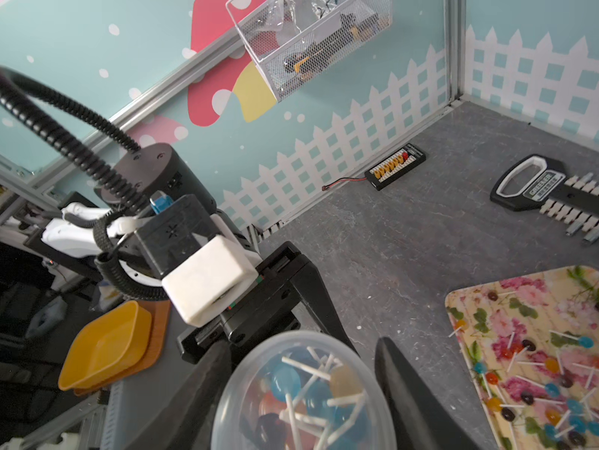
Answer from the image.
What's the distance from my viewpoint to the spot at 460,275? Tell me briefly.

I'd estimate 46.3 cm.

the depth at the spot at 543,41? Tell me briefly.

Roughly 49.6 cm.

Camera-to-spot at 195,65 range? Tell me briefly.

I'd estimate 49.9 cm.

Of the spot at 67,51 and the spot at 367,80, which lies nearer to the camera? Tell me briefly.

Pretty sure it's the spot at 67,51.

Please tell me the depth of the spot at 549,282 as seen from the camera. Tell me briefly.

It's roughly 39.8 cm from the lens.

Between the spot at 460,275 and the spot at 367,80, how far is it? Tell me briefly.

Looks like 49.8 cm.

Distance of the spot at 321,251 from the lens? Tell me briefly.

The depth is 63.2 cm.

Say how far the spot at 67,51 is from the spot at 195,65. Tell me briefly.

Close to 21.5 cm.

